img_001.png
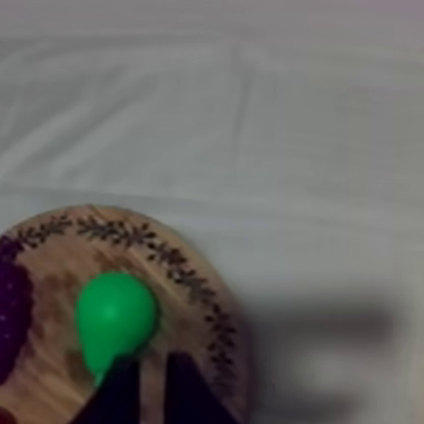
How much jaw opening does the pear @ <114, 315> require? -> 70 mm
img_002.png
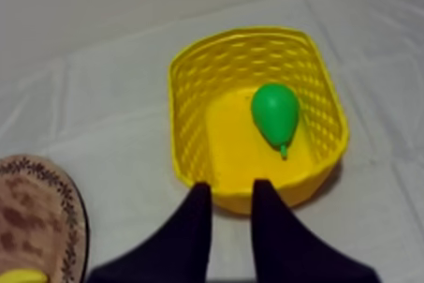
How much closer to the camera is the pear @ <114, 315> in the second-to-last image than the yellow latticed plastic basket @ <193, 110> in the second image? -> 73 mm
